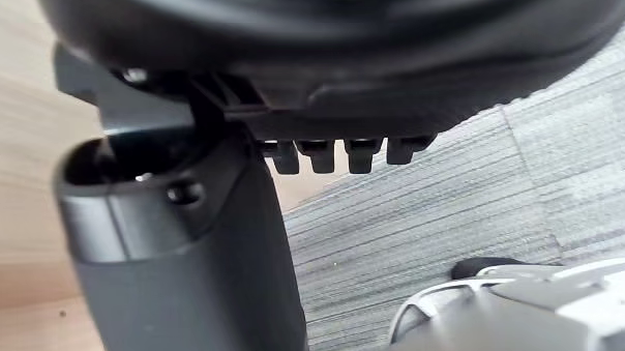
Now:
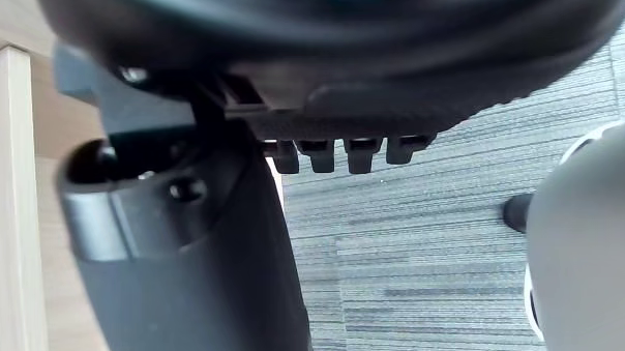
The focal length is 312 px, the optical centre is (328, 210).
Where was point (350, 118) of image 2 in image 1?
on the gripper
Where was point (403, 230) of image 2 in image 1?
[364, 310]
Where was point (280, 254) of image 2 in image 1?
on the gripper
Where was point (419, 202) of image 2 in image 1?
[374, 280]
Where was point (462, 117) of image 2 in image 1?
on the gripper
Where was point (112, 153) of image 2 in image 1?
on the gripper
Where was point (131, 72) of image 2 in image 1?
on the gripper
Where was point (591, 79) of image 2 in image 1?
[498, 145]
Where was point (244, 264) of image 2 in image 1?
on the gripper
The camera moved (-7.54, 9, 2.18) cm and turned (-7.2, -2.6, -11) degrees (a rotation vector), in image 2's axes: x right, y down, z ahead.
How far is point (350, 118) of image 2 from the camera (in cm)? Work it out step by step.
Match in image 1: it moves with the camera, so can't triangulate
Estimated depth: about 6.6 cm
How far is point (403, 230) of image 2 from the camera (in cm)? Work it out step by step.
Match in image 1: (364, 310)
Lens distortion: small
Corrected for the turn = (364, 310) rotated by (7.2, 2.6, 11) degrees = (361, 275)
Disparity in y = 275 - 230 = 45 px
Pixels from centre = 275 - 210 = 65 px
Depth = (focal length * move down - pixels from centre * move ahead) / disparity = (312 * 9 - 65 * 2.18) / 45 = (2808 - 141.7) / 45 = 2666.3 / 45 = 59.3 cm
